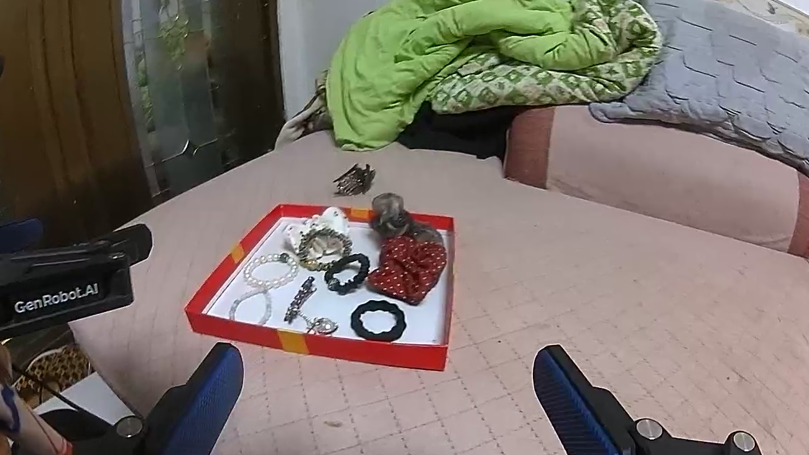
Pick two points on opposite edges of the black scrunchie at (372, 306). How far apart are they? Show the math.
True span ≈ 5.4 cm
Edges: (351, 321), (405, 321)
Span in pixels = 405 − 351 = 54 px
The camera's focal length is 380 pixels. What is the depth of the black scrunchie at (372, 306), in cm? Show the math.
Depth = focal length × true span ÷ span in pixels = 380 × 5.4 ÷ 54 = 38.0 cm
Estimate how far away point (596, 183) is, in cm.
69.8
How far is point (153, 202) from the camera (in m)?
0.97
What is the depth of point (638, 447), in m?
0.06
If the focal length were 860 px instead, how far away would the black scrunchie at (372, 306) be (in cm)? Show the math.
Depth = focal length × true span ÷ span in pixels = 860 × 5.4 ÷ 54 = 86.0 cm
